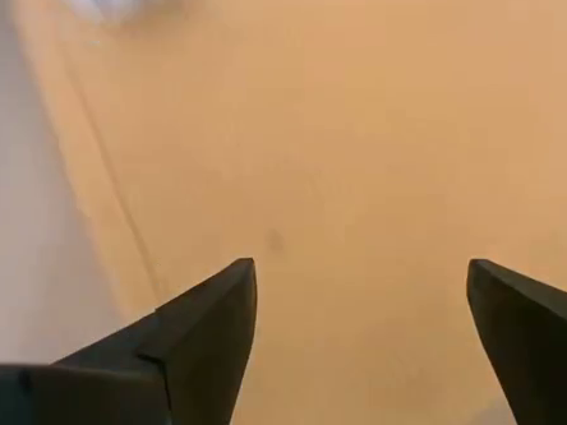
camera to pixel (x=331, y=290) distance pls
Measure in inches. ~6.0 inches
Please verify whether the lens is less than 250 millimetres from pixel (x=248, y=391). Yes
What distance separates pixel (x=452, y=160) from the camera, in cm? ~16.5 centimetres
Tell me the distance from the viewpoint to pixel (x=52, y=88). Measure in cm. ~16.2 centimetres
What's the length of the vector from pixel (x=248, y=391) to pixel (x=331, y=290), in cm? ~4.5 centimetres
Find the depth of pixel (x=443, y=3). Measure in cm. ~18.0 centimetres
